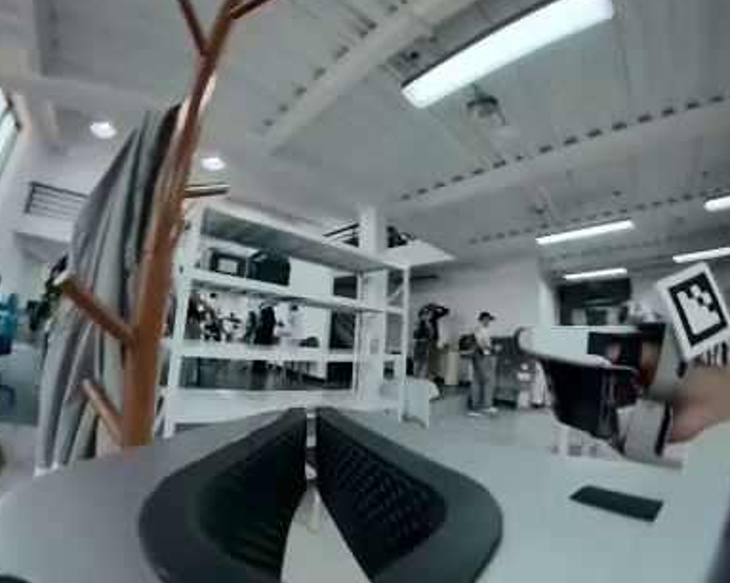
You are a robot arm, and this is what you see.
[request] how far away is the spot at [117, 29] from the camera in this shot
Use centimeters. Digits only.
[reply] 93.9
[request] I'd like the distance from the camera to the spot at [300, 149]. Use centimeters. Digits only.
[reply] 252.2
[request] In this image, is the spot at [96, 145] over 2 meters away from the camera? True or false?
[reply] true
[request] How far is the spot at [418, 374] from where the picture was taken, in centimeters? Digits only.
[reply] 579.0
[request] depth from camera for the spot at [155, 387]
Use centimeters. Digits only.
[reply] 23.5
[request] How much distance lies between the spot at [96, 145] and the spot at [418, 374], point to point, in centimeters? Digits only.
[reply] 905.2
